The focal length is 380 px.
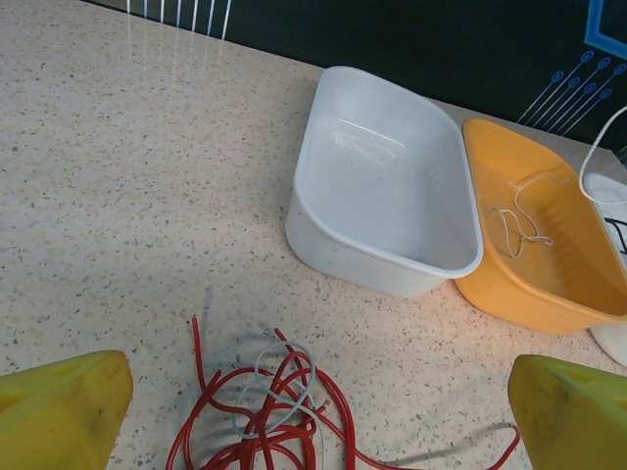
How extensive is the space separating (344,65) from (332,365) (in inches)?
16.61

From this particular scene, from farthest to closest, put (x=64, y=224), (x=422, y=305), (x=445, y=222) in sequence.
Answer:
(x=445, y=222)
(x=422, y=305)
(x=64, y=224)

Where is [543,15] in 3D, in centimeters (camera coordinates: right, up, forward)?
(31.0, 29.6, 50.9)

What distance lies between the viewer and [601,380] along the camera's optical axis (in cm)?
7.5

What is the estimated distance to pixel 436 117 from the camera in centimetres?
42.7

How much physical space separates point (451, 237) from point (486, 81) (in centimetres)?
36.5

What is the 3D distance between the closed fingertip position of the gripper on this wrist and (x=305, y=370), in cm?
15.8

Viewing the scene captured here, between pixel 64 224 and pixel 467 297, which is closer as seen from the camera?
pixel 64 224

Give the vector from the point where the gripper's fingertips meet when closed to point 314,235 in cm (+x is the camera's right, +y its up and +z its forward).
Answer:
(0.0, 3.3, 18.1)

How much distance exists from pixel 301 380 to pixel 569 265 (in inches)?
12.95

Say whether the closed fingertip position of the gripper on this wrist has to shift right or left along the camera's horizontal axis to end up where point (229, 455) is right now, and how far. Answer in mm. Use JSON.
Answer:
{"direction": "left", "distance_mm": 46}

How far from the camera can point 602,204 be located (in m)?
0.498

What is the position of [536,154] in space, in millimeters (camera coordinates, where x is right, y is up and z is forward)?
(276, 99, 468)

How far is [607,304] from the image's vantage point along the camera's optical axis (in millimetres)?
351

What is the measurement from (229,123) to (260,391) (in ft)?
0.859

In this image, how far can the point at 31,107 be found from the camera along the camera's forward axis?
0.315m

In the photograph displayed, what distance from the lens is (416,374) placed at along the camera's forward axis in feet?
0.958

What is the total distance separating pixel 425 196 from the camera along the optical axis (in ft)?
1.351

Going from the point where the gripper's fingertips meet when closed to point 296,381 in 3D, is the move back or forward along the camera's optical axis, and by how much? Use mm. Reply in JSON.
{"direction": "forward", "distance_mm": 154}

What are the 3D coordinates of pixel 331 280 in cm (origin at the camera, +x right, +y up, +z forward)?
(1.5, -3.8, 31.8)

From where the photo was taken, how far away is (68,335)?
22.6 cm

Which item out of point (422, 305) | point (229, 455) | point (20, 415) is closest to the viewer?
point (20, 415)

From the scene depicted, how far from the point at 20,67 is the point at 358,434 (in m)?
0.414

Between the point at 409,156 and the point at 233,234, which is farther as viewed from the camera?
the point at 409,156

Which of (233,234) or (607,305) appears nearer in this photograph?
(233,234)

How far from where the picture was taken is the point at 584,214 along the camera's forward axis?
416mm

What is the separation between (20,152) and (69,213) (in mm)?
69
